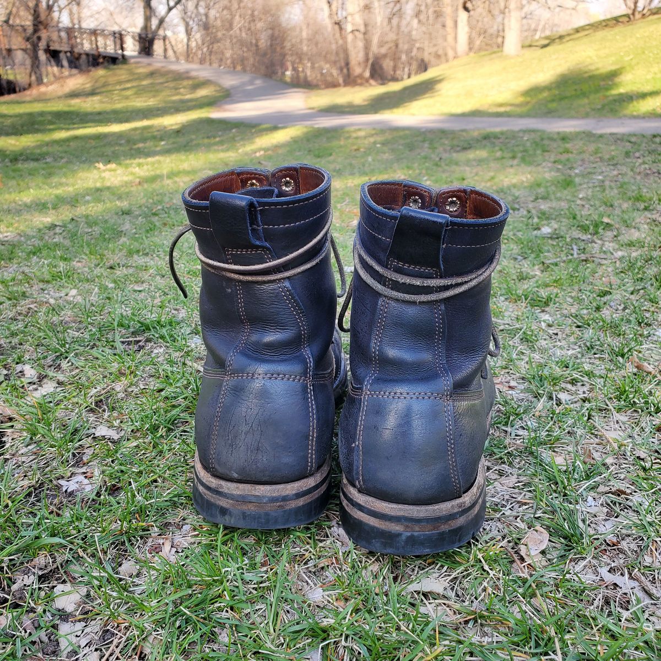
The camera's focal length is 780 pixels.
**Question:** Distance from the boot sole @ (x=412, y=521) to the rubber outsole @ (x=265, y=496), in centimetres?
**Answer:** Best guess: 8.5 cm.

**Question:** Could you estimate how far the boot sole @ (x=412, y=521) is from the camera, in centimetres?
**Answer:** 43.4 cm or so.

**Question:** Tell me the distance from the viewpoint to pixel (x=420, y=239). Measure in centimetres.
**Answer:** About 42.2 cm.

**Question:** How far does the boot collar @ (x=258, y=209) lie from the point of view of this shot, in centimetres?
**Answer:** I'd say 43.8 cm.

**Question:** does the leather boot @ (x=418, y=366) sit closer to the lens than pixel (x=565, y=412) does
**Answer:** Yes.

**Question:** How far off is pixel (x=435, y=461) from whoever took this picture, in centimetres?
**Answer:** 43.5 cm.

**Question:** distance camera pixel (x=473, y=299)
Measure in centimetres.
**Answer:** Somewhere near 45.4 cm.

**Question:** Estimate the camera's range to the rubber outsole @ (x=265, y=496). Measure in centimetres.
**Answer:** 44.9 cm, roughly.

